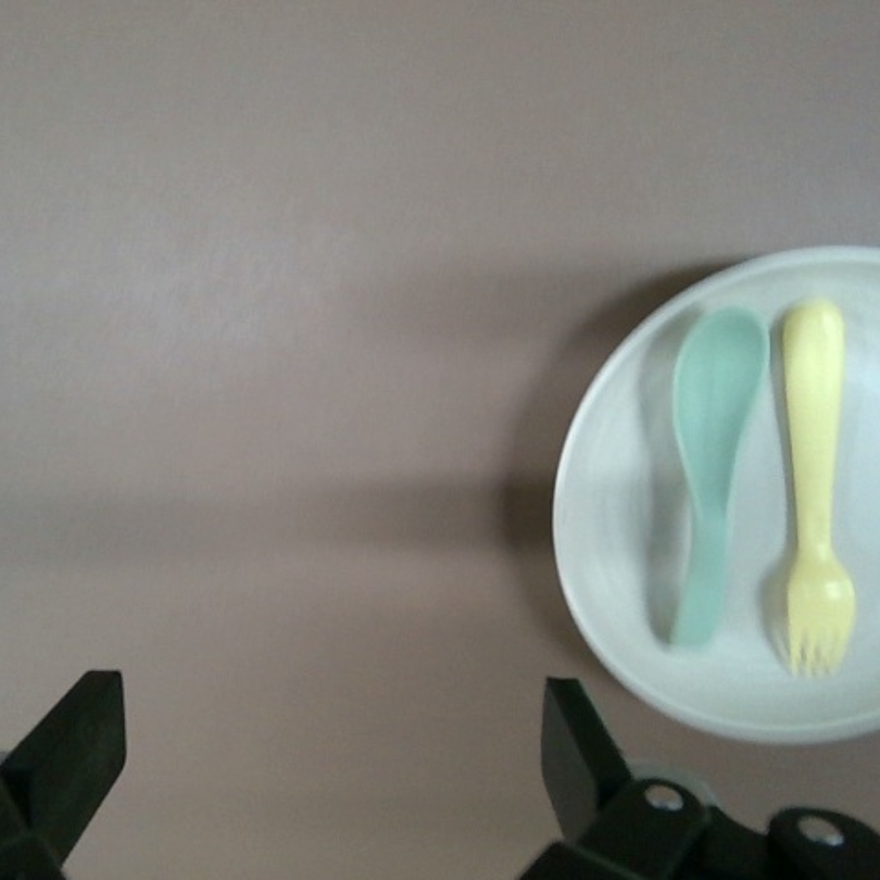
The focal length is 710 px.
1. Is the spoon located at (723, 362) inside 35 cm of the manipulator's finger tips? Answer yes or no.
Yes
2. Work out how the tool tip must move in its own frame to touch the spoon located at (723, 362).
Right 14.6 cm, up 8.6 cm, forward 12.3 cm
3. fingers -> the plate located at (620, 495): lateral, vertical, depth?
Right 11.3 cm, up 2.9 cm, forward 14.3 cm
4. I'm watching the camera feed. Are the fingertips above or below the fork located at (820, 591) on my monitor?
Below
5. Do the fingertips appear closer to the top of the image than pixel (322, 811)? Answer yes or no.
Yes
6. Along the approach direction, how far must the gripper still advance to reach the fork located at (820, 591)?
13.5 cm
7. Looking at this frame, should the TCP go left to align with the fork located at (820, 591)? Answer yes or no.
No
